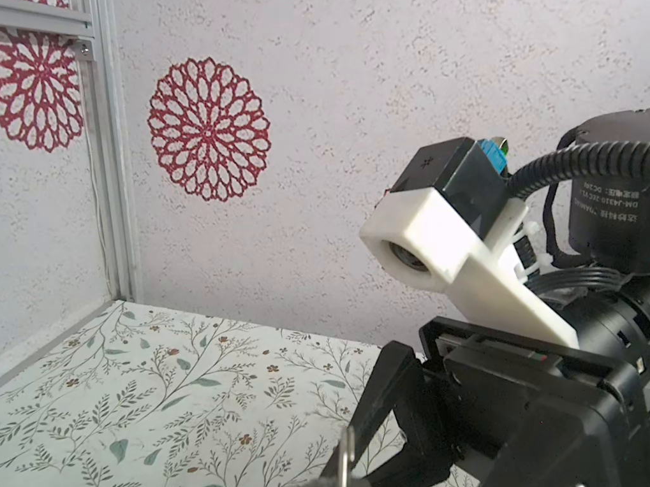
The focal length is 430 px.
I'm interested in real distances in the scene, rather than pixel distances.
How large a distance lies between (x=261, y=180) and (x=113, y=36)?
0.301m

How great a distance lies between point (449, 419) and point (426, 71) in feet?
1.658

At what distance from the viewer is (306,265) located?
0.740 m

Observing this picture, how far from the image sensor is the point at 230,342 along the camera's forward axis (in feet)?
2.173

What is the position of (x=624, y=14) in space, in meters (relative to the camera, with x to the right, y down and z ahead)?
(0.375, -0.267, 0.533)

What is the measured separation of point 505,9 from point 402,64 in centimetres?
14.4

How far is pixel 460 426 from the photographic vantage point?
207 mm

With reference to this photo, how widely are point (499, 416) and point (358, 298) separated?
0.565 meters

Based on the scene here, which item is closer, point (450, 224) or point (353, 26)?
point (450, 224)

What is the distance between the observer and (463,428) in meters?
0.205

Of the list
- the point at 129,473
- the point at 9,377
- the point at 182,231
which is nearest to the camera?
the point at 129,473

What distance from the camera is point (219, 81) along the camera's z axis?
0.673 m

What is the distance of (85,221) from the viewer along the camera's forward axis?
2.404 ft

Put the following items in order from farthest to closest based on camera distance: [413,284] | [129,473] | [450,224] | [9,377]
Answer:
1. [9,377]
2. [129,473]
3. [413,284]
4. [450,224]

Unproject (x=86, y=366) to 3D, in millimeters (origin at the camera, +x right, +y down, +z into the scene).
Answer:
(-324, 158, 591)

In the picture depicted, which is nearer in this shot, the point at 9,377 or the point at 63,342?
the point at 9,377

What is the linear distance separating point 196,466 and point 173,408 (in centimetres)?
9.6

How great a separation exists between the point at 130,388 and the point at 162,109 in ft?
1.330

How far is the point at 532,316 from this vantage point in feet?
0.529

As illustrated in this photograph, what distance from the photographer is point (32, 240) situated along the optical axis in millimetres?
640

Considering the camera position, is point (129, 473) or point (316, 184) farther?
point (316, 184)

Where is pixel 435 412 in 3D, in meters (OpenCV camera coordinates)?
(0.054, 0.079, 0.208)

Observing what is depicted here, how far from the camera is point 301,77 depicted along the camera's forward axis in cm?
64.3
